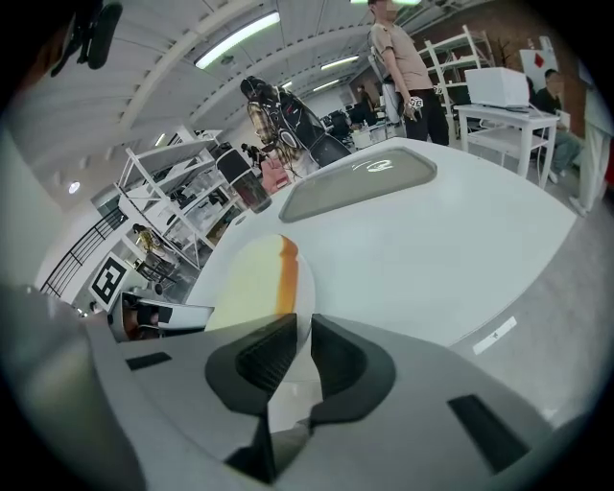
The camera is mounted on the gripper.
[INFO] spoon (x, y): Spoon not visible.
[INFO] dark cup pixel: (254,193)
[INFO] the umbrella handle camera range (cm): Not visible.
